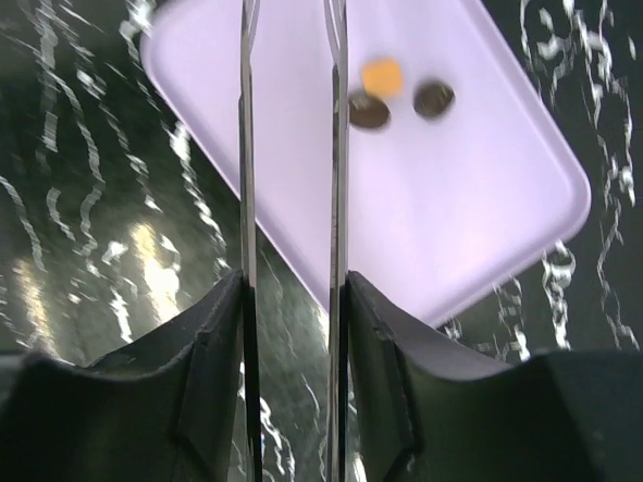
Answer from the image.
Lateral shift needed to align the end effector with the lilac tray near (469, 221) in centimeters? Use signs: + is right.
+13.5
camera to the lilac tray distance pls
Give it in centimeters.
33.2
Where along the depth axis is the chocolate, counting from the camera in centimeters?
30.5
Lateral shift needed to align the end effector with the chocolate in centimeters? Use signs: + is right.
+5.4
